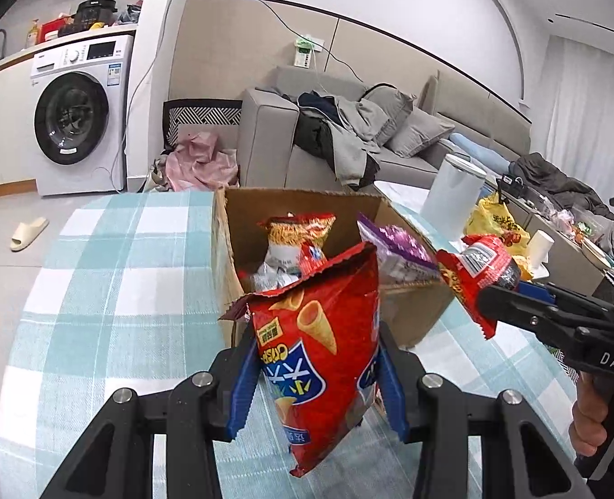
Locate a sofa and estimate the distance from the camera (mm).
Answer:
(402, 169), 1785 mm

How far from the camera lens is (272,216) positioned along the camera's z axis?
0.37 m

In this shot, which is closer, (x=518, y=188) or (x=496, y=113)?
(x=518, y=188)

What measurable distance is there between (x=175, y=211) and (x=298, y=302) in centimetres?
47.9

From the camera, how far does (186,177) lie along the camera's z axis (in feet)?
5.66

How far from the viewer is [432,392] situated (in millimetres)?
66

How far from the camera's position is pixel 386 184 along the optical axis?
1324 millimetres

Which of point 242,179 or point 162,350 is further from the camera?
point 242,179

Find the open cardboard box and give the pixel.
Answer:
[235, 261]

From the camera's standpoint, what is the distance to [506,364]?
1.112 ft

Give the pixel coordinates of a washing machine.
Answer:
(77,121)

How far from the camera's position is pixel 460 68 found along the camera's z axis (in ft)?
7.90

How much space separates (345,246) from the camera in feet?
1.45

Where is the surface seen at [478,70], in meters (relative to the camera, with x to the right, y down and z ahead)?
(2.098, -2.255, 2.446)

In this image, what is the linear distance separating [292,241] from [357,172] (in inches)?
57.65

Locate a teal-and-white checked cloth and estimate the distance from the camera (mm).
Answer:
(113, 288), 312 mm

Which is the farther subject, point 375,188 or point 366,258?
point 375,188

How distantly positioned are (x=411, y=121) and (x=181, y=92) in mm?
2033

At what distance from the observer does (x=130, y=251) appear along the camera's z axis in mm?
379

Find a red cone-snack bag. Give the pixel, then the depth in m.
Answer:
(321,356), 0.093 m

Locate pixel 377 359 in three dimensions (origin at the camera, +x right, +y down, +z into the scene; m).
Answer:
(0.027, 0.042, 0.098)

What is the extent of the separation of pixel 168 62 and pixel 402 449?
260.6cm
